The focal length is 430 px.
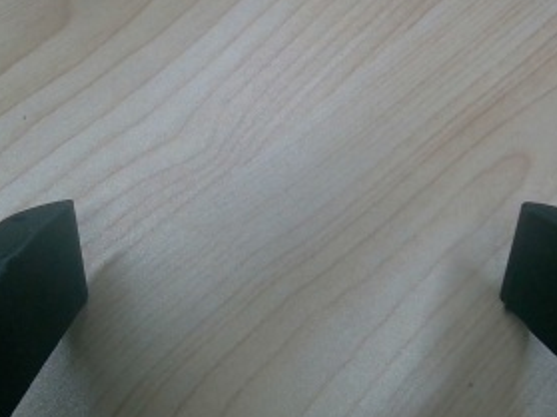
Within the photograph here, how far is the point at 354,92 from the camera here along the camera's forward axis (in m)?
0.127

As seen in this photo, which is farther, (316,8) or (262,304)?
(316,8)

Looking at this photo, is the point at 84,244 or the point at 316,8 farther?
the point at 316,8

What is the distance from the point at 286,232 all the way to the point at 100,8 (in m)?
0.091

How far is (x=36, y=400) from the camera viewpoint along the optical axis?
0.288 ft

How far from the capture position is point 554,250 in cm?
7.9

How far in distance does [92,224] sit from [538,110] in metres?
0.128

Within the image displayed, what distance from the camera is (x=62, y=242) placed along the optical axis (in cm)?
7.7

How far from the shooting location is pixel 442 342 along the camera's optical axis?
4.10 inches

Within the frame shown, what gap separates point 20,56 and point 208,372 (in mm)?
105

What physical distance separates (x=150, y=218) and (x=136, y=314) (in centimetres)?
2.4

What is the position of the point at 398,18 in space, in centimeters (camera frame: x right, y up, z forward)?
(3.7, 5.9, 13.8)

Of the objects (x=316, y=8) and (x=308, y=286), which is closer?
(x=308, y=286)

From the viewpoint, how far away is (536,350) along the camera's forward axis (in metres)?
0.103

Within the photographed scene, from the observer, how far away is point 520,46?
0.137m

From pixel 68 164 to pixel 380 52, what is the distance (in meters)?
0.095

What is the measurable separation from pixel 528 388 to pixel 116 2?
15.5cm

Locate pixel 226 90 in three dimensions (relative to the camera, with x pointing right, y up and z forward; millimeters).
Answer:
(-15, 34, 124)

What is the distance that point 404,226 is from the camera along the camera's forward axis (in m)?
0.114

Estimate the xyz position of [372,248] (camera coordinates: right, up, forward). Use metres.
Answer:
(0.024, -0.010, 0.111)

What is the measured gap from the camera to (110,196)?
4.36 inches
